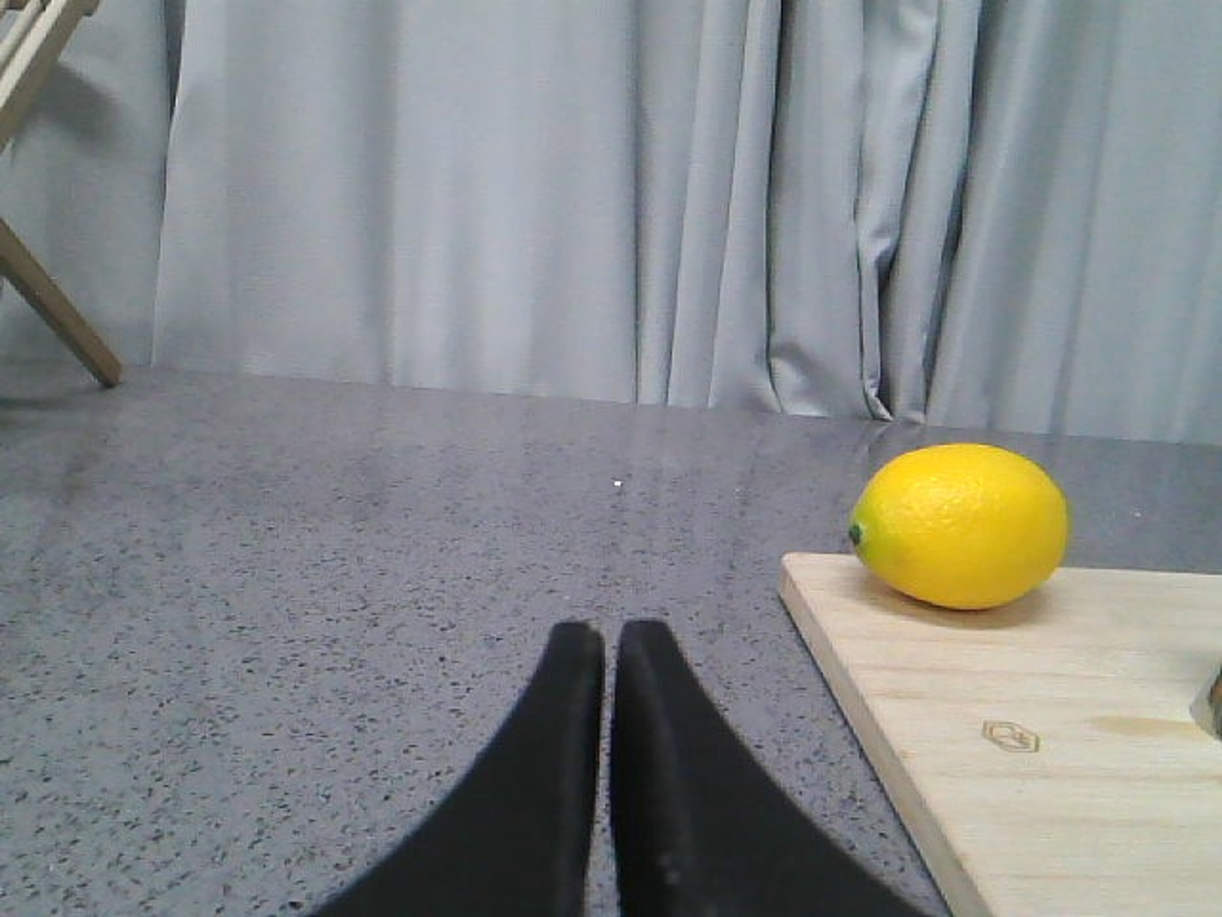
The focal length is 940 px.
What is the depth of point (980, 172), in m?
0.709
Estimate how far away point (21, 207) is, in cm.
68.9
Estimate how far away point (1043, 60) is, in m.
0.685
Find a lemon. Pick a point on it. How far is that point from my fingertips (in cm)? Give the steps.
Where the fingertips would meet: pixel (608, 688), depth: about 11.6 cm
Lemon: pixel (961, 524), depth: about 35.6 cm
Forward = object depth - fingertip depth = 35.6 - 11.6 = 24.0 cm
Right of the fingertips: about 13.2 cm
Down from the fingertips: about 0.6 cm
Straight-line distance = sqrt(forward^2 + right^2 + down^2) = sqrt(24.0^2 + 13.2^2 + 0.6^2) = 27.4 cm
